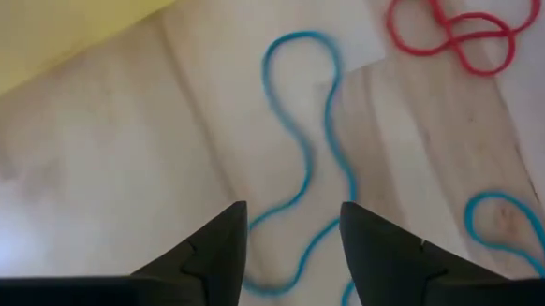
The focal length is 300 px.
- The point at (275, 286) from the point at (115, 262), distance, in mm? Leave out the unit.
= 89
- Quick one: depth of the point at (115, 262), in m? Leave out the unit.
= 0.163
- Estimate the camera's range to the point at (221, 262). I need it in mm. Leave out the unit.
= 68
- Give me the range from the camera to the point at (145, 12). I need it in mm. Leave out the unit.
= 162
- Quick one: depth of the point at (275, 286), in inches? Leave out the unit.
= 6.2
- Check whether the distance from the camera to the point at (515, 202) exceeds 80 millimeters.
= Yes.
